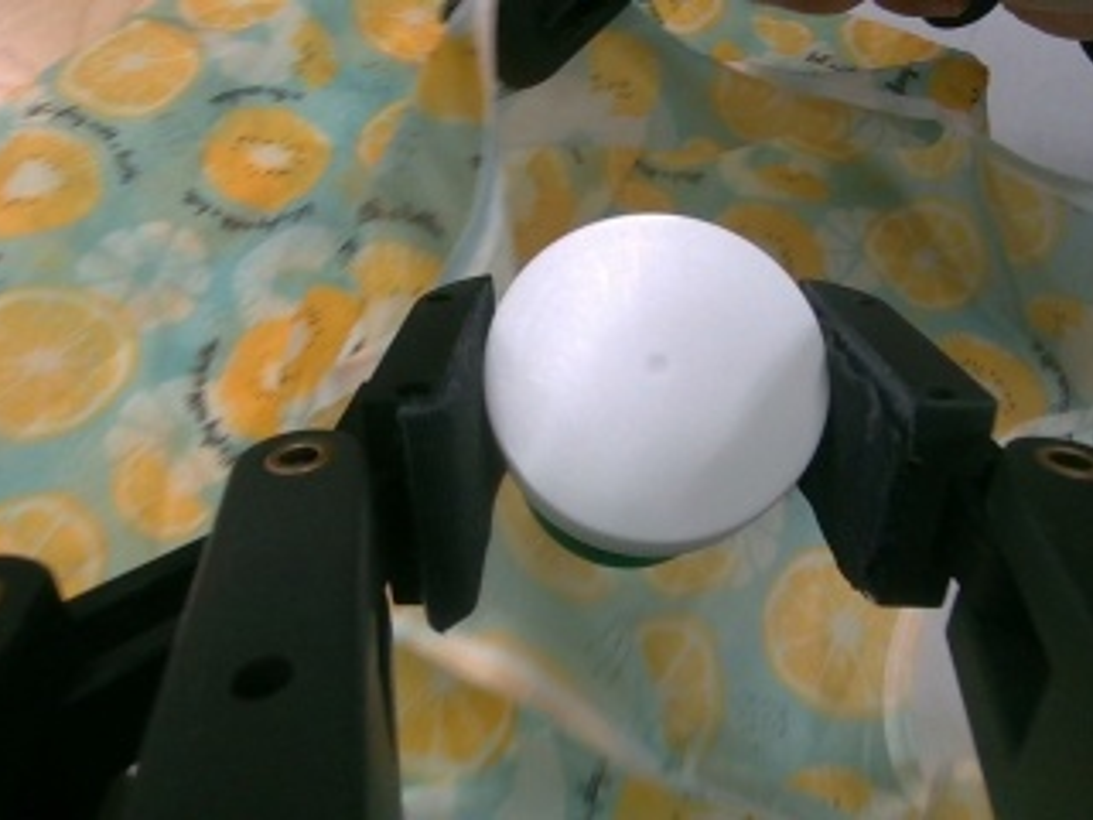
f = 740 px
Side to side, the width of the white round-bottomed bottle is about 3.9 cm.
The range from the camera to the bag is 24.3 cm.
